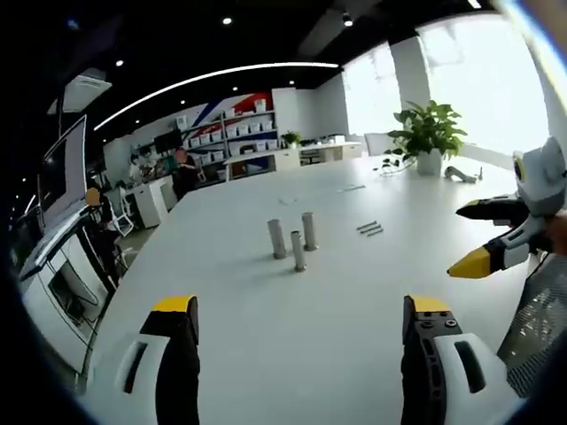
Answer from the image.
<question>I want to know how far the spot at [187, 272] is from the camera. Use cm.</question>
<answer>About 29.0 centimetres from the camera.</answer>
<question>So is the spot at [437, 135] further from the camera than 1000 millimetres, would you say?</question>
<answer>No</answer>
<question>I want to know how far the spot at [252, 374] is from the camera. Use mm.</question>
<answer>Somewhere near 128 millimetres.</answer>
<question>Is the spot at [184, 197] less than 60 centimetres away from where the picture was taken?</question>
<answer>No</answer>
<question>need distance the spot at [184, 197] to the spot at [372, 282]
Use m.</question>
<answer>About 0.965 metres apart.</answer>
